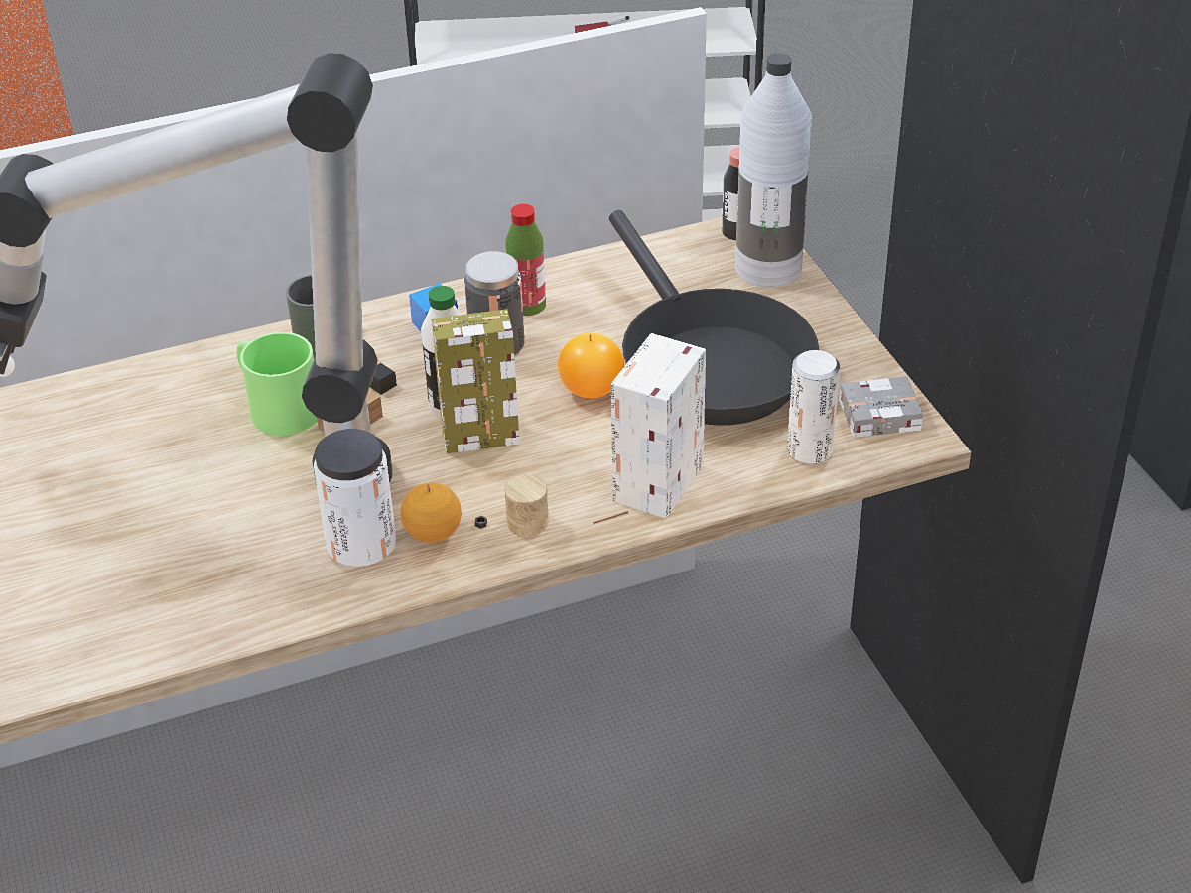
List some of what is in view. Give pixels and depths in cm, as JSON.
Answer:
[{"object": "bottle", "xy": [773, 179], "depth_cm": 232.3}]

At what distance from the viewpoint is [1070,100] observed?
85.21 inches

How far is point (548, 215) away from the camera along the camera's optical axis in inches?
108.81

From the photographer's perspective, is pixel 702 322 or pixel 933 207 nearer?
pixel 702 322

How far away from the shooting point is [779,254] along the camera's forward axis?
7.870ft

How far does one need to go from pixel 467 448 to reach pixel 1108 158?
2.662 ft

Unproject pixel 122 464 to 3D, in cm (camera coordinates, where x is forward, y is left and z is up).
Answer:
(219.1, 55.8, -2.2)

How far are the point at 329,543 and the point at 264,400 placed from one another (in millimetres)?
240

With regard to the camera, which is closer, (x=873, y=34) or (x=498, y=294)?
(x=498, y=294)

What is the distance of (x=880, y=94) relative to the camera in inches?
181.82

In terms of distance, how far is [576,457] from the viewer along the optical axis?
2184 millimetres

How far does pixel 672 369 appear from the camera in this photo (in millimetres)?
2027

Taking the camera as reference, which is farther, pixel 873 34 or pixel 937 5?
pixel 873 34

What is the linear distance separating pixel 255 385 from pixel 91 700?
44.3 cm

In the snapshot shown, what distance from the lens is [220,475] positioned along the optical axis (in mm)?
2173

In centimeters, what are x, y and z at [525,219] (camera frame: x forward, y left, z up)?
(231.0, 8.7, 28.2)

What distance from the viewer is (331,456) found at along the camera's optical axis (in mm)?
1976

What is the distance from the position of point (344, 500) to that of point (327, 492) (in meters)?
0.021
